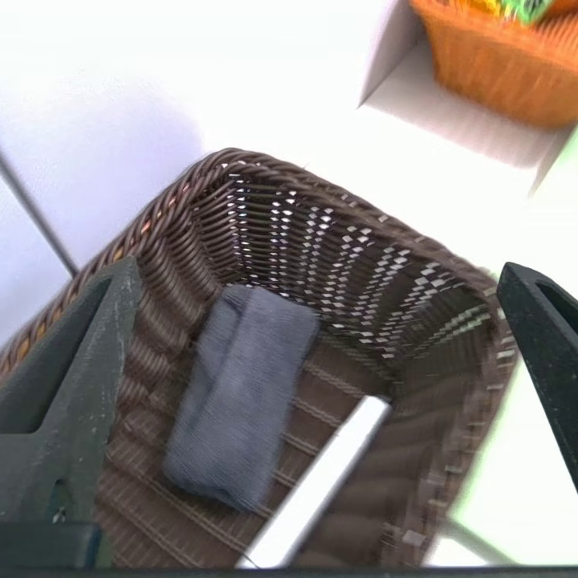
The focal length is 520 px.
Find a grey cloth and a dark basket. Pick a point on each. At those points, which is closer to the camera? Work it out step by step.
Grey cloth: pixel (262, 327), depth: about 28.1 cm
Dark basket: pixel (250, 223), depth: about 31.5 cm
Compare the depths: 28.1 < 31.5
Answer: grey cloth
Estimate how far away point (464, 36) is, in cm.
39.1
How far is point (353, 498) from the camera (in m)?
0.257
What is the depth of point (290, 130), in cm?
37.9
